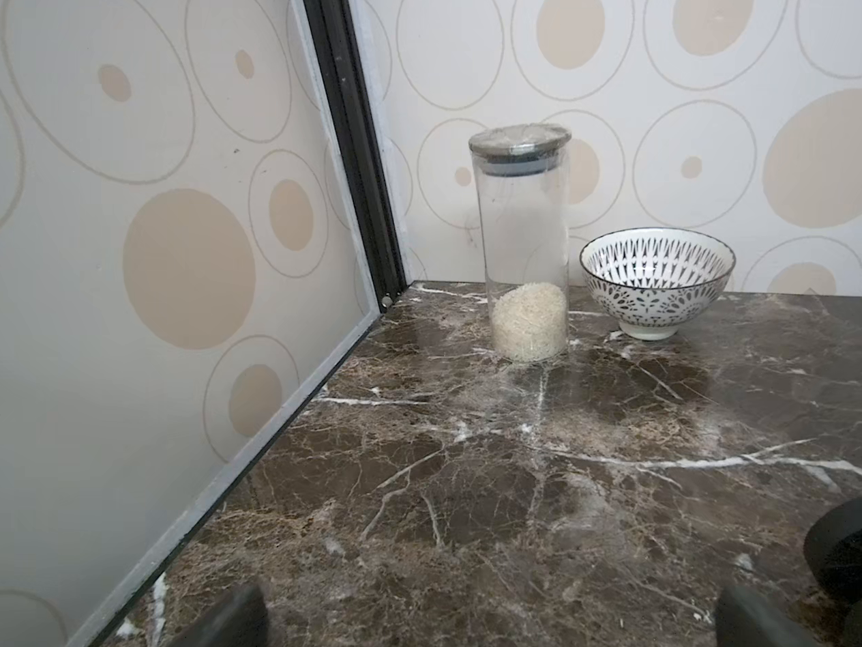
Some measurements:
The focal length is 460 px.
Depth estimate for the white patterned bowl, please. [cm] 40.7
